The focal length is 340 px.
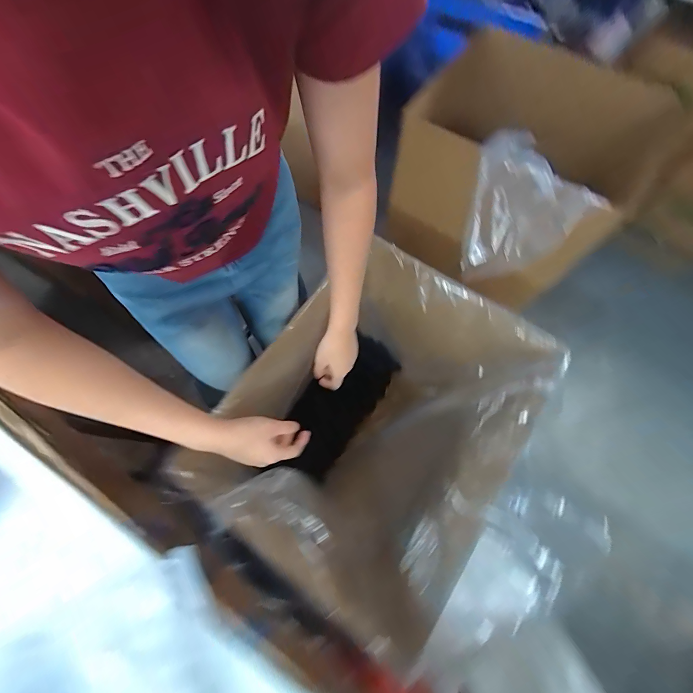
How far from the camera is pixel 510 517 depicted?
50.7 centimetres

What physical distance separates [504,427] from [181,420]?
49.1cm

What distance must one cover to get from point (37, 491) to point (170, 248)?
1.191 feet

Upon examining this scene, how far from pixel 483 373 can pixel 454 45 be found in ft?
3.893

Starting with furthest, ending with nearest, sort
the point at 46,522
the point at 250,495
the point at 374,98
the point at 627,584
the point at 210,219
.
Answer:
the point at 627,584, the point at 250,495, the point at 46,522, the point at 374,98, the point at 210,219

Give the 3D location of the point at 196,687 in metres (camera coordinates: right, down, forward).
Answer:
(-0.146, 0.332, 0.330)

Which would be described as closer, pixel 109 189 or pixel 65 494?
pixel 109 189

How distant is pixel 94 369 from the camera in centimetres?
32.5

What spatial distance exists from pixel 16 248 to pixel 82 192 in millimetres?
71

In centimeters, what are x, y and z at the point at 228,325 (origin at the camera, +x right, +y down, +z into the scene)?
(-20.8, -3.7, 59.7)

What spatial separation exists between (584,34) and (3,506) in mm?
2749

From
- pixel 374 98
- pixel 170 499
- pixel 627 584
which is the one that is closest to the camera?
pixel 374 98

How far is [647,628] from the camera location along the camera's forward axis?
3.365ft

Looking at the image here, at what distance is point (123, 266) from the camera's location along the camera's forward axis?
0.843 feet

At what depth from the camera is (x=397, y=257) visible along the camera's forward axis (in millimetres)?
724

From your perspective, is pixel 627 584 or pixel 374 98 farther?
pixel 627 584

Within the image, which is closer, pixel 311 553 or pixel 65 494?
pixel 65 494

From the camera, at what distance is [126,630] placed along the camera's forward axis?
33.9 cm

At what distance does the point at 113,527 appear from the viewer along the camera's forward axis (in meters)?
0.388

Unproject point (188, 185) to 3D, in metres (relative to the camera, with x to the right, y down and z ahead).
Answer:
(-0.101, -0.103, 0.217)

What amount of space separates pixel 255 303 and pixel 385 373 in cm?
59.3

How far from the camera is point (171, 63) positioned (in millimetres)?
162

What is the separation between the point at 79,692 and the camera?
0.998ft
